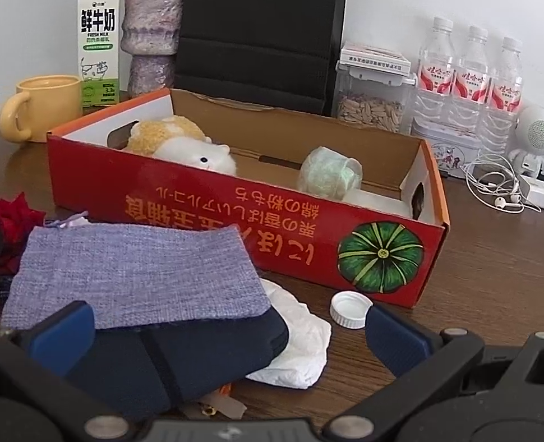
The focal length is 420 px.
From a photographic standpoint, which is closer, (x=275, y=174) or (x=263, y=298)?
(x=263, y=298)

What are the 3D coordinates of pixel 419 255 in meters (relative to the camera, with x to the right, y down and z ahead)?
(0.101, 0.024, 0.271)

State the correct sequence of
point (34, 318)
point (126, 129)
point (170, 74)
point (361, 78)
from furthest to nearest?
point (170, 74) > point (361, 78) > point (126, 129) > point (34, 318)

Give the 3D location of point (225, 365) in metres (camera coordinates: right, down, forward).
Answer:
(-0.021, 0.068, 0.188)

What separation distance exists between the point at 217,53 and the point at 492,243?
0.487 m

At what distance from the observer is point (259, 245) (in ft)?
0.995

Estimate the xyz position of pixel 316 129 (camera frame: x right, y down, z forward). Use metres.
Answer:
(0.053, -0.106, 0.480)

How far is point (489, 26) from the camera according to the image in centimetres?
57.5

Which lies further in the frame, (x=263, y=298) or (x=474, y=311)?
(x=474, y=311)

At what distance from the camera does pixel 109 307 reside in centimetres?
20.1

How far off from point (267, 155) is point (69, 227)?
30.2 centimetres

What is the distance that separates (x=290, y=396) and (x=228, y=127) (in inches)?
14.61

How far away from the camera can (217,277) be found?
0.229 m

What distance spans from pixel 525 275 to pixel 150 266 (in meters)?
0.346

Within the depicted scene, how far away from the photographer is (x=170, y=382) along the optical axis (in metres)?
0.174

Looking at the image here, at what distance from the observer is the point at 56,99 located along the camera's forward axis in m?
0.470

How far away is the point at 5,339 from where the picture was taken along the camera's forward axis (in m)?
0.076

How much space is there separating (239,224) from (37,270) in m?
0.143

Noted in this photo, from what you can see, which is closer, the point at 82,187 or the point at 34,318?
the point at 34,318

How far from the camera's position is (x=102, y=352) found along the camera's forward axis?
0.177 m

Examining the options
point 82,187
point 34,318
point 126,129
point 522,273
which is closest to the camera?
point 34,318

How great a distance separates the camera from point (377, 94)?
0.575 metres

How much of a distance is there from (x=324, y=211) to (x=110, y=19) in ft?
1.810
